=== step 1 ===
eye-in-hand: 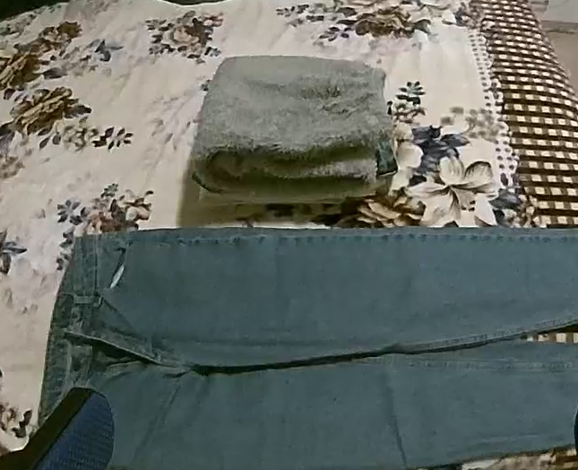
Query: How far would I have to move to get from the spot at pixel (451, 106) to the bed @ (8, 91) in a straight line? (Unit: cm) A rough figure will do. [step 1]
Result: 128
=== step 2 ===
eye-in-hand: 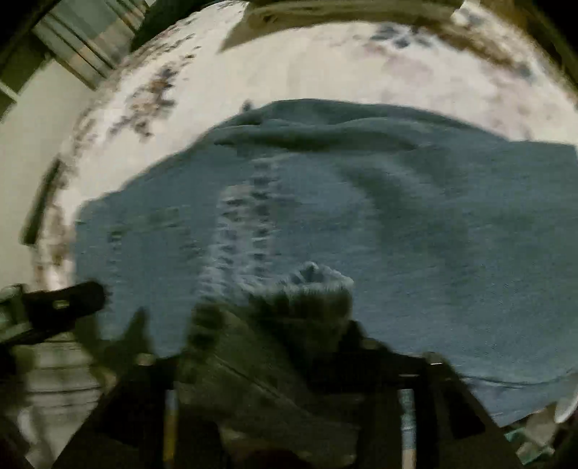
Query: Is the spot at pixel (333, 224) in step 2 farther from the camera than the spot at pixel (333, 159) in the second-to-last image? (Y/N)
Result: N
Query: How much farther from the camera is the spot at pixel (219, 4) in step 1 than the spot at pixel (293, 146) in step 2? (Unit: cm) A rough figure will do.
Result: 148
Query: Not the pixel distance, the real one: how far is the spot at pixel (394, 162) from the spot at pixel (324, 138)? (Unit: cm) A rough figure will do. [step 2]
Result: 6
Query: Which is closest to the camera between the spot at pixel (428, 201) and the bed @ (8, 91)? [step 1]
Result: spot at pixel (428, 201)
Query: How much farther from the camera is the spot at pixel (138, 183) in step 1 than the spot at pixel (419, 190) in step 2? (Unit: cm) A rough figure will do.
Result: 108
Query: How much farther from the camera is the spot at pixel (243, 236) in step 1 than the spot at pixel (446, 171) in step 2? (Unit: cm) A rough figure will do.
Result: 91
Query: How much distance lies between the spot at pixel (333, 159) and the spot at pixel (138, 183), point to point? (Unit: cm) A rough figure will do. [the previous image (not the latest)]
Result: 49
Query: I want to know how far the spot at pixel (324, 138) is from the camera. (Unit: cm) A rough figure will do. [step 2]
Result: 18
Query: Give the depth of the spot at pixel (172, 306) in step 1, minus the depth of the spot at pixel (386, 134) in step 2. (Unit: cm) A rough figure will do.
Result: 84
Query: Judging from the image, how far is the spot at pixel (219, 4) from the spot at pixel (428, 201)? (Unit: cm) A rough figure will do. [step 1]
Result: 101
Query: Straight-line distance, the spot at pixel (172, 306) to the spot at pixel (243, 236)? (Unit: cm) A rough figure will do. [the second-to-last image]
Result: 19
